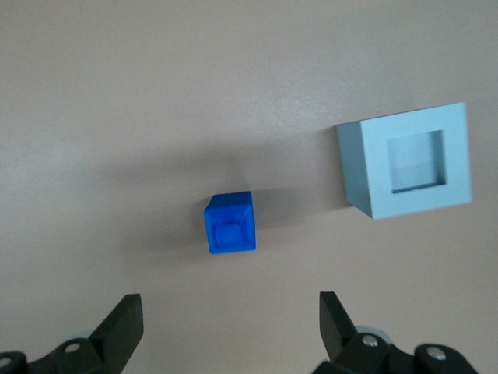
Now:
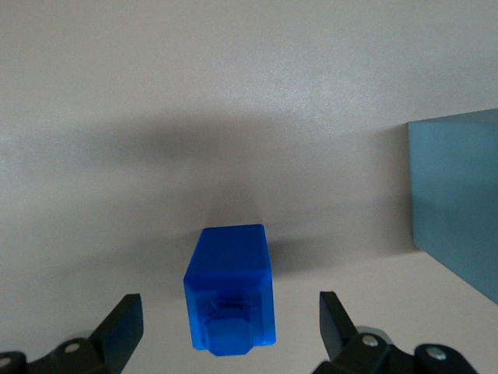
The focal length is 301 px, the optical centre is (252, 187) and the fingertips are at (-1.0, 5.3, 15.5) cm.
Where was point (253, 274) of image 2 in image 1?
[241, 207]
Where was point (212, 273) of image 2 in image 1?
[219, 208]
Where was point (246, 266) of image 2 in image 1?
[237, 204]
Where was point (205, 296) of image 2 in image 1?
[215, 220]
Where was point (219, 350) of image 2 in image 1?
[224, 243]
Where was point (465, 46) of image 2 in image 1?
[366, 78]
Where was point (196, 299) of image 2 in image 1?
[210, 221]
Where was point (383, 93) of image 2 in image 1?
[319, 108]
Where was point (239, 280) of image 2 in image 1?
[234, 210]
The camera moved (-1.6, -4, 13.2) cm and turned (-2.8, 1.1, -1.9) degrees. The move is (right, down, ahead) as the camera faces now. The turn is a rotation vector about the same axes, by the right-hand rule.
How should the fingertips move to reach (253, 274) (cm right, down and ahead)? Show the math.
Same point in image 1: (241, 207)
Lens distortion: small
With the camera's turn undone = (241, 207) rotated by (2.8, -1.1, 1.9) degrees = (235, 192)
Shift in y = 192 - 274 = -82 px
Pixels from centre = 192 - 187 = 5 px
Depth = (focal length * move down - pixels from centre * move ahead) / shift = (301 * (-4) - 5 * 13.2) / (-82) = (-1204 - 66) / (-82) = -1270 / (-82) = 15.5 cm
Right of the camera = (x - centre x) * depth / focal length = (253 - 252) * 15.5 / 301 = 0.1 cm
Down from the camera = (y - centre y) * depth / focal length = (274 - 187) * 15.5 / 301 = 4.5 cm
From the fingertips = (right, down, depth) - fingertips = (0.1, 4.5, 15.5) - (-1.0, 5.3, 15.5) = (1.1, -0.8, 0.0) cm
If I closed now, would that point be between the fingertips? yes
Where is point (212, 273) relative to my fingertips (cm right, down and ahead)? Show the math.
Same point in image 1: (219, 208)
Lens distortion: small
With the camera's turn undone = (219, 208) rotated by (2.8, -1.1, 1.9) degrees = (213, 192)
Shift in y = 192 - 273 = -81 px
Pixels from centre = 192 - 187 = 5 px
Depth = (focal length * move down - pixels from centre * move ahead) / shift = (301 * (-4) - 5 * 13.2) / (-81) = (-1204 - 66) / (-81) = -1270 / (-81) = 15.7 cm
Right of the camera = (x - centre x) * depth / focal length = (212 - 252) * 15.7 / 301 = -2.1 cm
Down from the camera = (y - centre y) * depth / focal length = (273 - 187) * 15.7 / 301 = 4.5 cm
From the fingertips = (right, down, depth) - fingertips = (-2.1, 4.5, 15.7) - (-1.0, 5.3, 15.5) = (-1.1, -0.8, 0.2) cm
If I closed now, would that point be between the fingertips? yes
